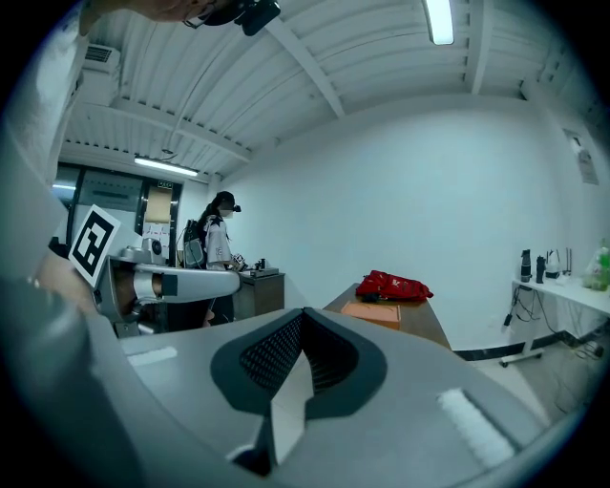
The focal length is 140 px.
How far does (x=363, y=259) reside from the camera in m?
1.292

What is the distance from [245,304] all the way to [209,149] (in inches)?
112.21

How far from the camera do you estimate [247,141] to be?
6.931ft

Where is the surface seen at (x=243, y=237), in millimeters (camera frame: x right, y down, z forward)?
(-1058, -114, 2388)

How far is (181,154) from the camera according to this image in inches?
84.57

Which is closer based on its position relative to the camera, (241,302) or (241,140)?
(241,302)

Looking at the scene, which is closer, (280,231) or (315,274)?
(315,274)

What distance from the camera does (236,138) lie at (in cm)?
201.1

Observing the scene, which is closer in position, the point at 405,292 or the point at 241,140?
the point at 405,292

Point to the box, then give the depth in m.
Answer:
[376, 310], 0.555 m

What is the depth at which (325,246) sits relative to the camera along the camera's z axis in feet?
4.988

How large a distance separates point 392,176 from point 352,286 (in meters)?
1.072

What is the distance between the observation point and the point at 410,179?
41.03 inches

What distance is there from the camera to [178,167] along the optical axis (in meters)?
1.956

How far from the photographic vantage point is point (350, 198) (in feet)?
4.486

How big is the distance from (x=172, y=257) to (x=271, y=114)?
3731 millimetres

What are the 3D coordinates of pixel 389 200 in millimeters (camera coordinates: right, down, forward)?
(764, -393, 1157)

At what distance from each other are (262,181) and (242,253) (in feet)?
4.112
